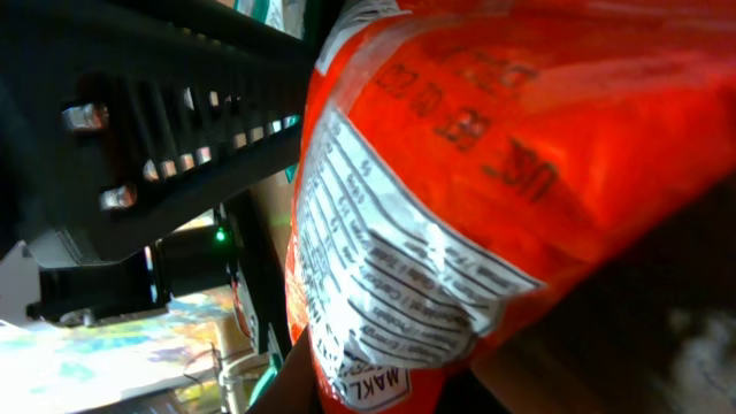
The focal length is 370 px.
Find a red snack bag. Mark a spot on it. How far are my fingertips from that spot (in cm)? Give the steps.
Where the fingertips would meet: at (363, 342), depth ≈ 9.5 cm
Red snack bag: at (520, 130), depth ≈ 5.1 cm
Forward = object depth − fingertip depth = 5.1 − 9.5 = -4.4 cm
Right of the fingertips ≈ 2.1 cm
Down from the fingertips ≈ -4.5 cm
Straight-line distance = √(forward² + right² + down²) = √((-4.4)² + 2.1² + (-4.5)²) = 6.6 cm
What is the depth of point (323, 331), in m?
0.067
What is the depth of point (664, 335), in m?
0.060
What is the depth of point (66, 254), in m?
0.093
